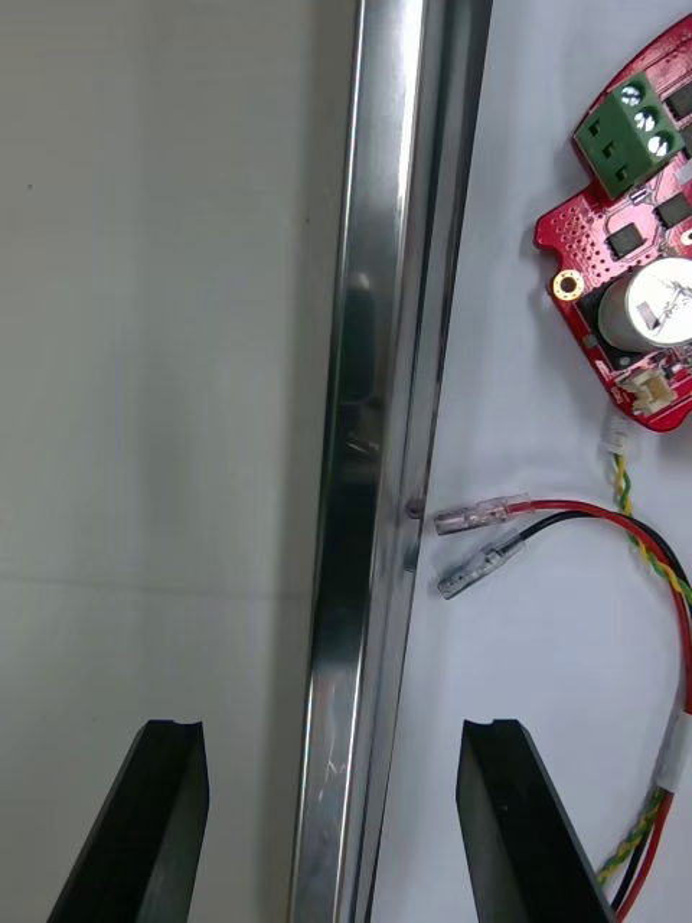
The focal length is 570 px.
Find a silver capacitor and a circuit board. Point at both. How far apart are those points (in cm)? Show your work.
Silver capacitor: pixel (655, 306), depth ~ 9.7 cm
Circuit board: pixel (591, 241), depth ~ 11.2 cm
Gap in the image plane ~ 1.7 cm
Depth gap = 11.2 - 9.7 = 1.5 cm
Distance = sqrt(gap in the image plane**2 + depth gap**2) = sqrt(1.7**2 + 1.5**2) = 2.3 cm
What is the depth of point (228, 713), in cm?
14.9
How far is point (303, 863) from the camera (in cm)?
12.4
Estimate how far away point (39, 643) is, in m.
0.145
